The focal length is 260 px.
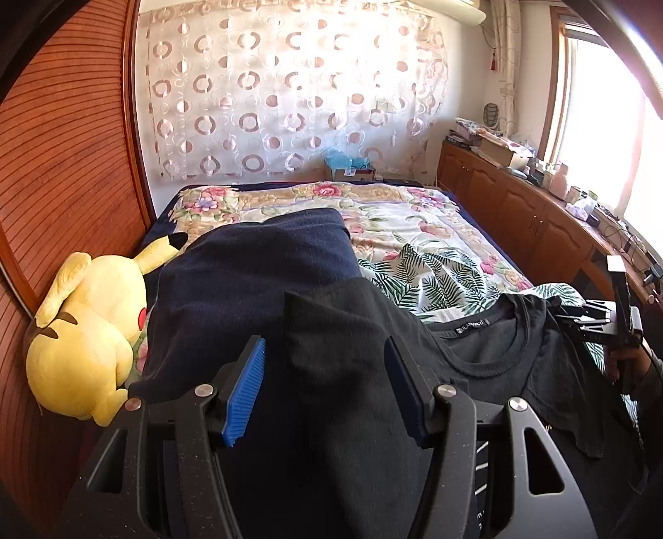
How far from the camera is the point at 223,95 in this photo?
1250mm

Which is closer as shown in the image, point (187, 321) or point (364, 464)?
point (364, 464)

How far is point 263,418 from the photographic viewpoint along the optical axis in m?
0.101

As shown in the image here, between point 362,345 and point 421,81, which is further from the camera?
point 421,81

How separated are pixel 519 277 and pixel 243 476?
104.2cm

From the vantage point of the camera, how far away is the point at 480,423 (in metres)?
0.058

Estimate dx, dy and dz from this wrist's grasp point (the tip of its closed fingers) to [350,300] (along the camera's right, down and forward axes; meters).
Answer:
(0.014, -0.024, 0.010)

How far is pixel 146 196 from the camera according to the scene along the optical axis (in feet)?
2.629

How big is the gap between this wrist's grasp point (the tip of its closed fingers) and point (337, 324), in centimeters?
1.5

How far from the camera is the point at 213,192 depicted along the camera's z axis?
1022 millimetres

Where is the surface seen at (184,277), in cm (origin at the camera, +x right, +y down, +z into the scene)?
(-10.3, -0.2, 16.8)

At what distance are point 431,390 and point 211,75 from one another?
1.880 m

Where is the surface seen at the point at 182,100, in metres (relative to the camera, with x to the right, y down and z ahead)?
(-0.942, -1.187, 1.185)

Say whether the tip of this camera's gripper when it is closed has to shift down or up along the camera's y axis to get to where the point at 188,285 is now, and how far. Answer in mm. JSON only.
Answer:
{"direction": "up", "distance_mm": 31}

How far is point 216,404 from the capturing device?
0.069 metres

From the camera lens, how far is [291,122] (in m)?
1.484

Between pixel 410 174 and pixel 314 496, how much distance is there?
2.129 m

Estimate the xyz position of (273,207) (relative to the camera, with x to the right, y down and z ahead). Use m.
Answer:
(-0.213, -0.299, 1.014)

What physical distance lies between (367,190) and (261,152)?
2.879ft

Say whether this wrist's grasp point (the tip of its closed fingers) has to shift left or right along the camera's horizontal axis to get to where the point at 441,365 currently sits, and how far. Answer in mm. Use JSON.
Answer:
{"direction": "right", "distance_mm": 111}

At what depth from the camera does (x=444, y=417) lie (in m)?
0.063

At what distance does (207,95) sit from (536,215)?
2151 millimetres

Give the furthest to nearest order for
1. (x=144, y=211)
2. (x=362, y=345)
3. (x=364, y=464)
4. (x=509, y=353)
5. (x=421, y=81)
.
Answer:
(x=421, y=81)
(x=144, y=211)
(x=509, y=353)
(x=362, y=345)
(x=364, y=464)

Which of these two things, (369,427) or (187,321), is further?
(187,321)

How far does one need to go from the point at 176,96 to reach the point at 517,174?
2.280 m

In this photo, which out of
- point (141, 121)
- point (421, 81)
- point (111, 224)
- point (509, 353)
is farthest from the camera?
point (421, 81)

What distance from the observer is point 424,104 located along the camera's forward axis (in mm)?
1488
